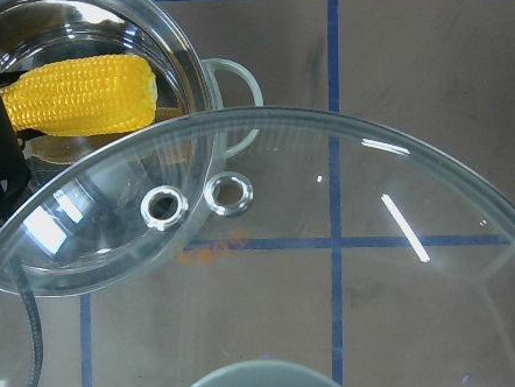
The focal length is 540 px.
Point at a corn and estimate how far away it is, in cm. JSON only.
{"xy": [104, 95], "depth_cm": 35.8}
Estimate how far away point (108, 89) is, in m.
0.357
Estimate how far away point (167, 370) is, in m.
0.495
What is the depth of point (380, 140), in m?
0.210
